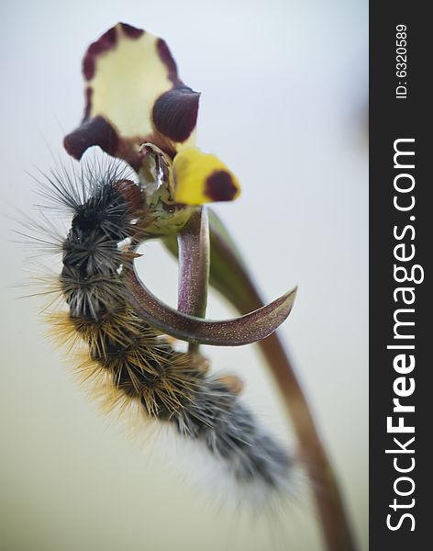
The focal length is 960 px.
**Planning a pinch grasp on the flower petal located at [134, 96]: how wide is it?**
0.4 inches

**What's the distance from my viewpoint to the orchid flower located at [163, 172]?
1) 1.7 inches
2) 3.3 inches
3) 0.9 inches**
2

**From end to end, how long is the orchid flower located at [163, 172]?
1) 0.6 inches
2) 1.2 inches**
2

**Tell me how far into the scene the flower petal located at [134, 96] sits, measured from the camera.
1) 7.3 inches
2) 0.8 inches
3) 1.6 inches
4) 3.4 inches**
4

